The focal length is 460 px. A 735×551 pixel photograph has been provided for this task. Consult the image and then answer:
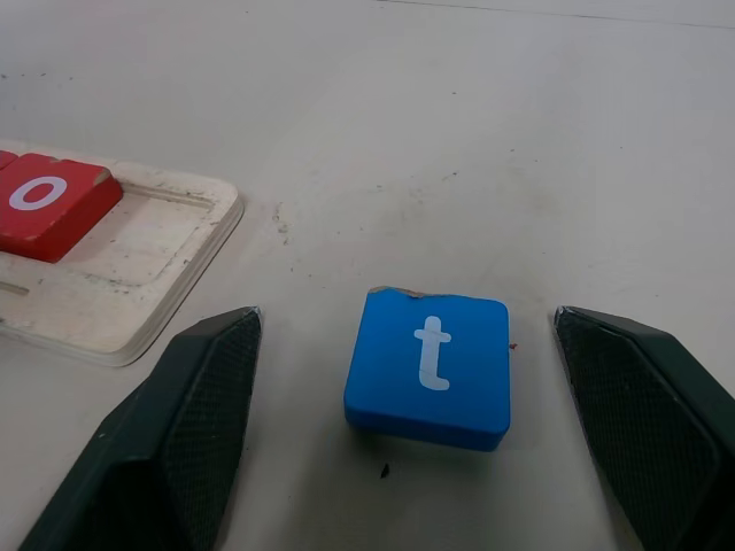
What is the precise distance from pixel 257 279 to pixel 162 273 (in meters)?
0.022

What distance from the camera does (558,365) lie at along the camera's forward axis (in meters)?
0.099

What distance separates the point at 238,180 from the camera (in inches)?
5.42

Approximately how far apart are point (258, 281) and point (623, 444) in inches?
3.26

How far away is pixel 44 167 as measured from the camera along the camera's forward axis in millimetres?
124

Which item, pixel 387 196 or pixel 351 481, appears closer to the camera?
pixel 351 481

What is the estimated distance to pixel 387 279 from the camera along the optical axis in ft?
0.370

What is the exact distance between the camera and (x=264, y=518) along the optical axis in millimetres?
77

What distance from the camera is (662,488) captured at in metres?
0.066

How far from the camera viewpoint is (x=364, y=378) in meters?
0.085

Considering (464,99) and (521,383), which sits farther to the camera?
(464,99)

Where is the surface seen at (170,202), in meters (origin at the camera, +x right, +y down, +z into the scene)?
(-0.054, -0.021, 0.128)

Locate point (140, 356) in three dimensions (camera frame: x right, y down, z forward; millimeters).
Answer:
(-48, 18, 98)

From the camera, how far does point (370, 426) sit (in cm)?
8.5

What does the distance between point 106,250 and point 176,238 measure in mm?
17

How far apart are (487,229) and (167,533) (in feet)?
0.328

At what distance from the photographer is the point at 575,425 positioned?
0.090 m

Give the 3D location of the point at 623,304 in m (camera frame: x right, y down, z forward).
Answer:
(0.063, 0.007, 0.109)

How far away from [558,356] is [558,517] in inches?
1.33

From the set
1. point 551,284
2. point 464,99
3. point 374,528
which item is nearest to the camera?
point 374,528

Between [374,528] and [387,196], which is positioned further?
[387,196]

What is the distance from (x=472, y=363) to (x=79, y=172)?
113 millimetres

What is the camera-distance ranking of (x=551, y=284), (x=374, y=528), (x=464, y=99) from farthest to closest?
(x=464, y=99)
(x=551, y=284)
(x=374, y=528)
